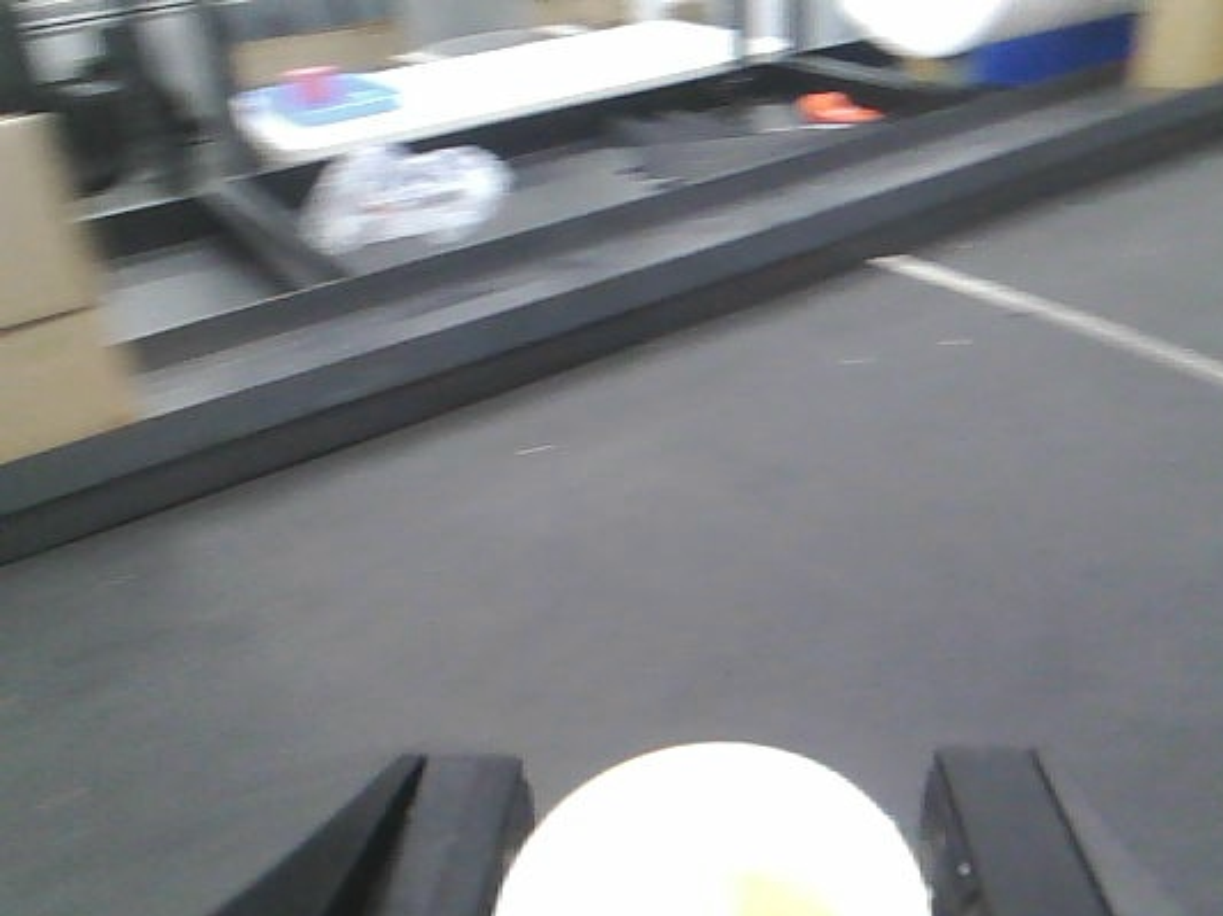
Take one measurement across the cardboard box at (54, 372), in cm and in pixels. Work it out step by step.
True span ≈ 8.0 cm
Endpoints: (43, 322), (71, 439)
Apparent span = sqrt((71 - 43)^2 + (439 - 322)^2) = 120 px
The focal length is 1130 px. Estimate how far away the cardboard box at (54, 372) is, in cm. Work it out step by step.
Depth = focal length * true span / apparent span = 1130 * 8.0 / 120 = 75.3 cm
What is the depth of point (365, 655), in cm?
66.9
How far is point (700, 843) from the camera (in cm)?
26.3
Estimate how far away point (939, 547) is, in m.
0.73
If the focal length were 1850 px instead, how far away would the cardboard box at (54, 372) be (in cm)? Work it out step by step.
Depth = focal length * true span / apparent span = 1850 * 8.0 / 120 = 123.3 cm
